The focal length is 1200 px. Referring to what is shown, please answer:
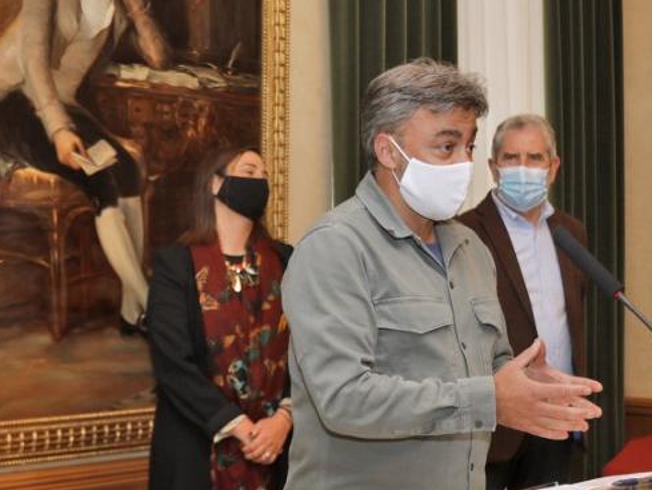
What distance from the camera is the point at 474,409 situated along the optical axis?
1810mm

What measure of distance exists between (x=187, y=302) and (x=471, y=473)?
104 centimetres

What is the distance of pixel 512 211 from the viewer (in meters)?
3.41

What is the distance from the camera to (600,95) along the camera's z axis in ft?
16.5

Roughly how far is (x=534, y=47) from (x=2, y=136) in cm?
246

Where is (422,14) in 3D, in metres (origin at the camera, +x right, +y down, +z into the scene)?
(0.31, -0.77, 4.19)

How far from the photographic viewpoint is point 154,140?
11.0 ft

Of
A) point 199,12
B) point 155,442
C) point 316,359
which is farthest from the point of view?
point 199,12

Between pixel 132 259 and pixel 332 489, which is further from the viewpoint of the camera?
pixel 132 259

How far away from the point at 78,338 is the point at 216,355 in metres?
0.47

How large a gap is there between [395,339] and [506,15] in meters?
2.95

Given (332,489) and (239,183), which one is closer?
(332,489)

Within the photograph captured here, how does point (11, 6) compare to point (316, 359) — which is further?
point (11, 6)

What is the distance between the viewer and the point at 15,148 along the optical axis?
2.99 meters

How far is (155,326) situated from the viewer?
113 inches

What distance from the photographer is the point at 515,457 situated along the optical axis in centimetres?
341

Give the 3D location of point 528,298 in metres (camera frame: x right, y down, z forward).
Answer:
(0.53, 0.14, 3.29)

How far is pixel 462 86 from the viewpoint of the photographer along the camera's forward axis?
81.3 inches

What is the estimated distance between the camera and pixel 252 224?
3.10m

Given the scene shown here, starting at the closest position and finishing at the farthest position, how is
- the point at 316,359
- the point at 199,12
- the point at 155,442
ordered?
the point at 316,359 < the point at 155,442 < the point at 199,12

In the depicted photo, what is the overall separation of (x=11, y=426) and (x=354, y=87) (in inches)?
63.4

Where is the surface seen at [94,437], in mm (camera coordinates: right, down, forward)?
(-622, 517, 3170)

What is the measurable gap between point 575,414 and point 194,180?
1980 millimetres
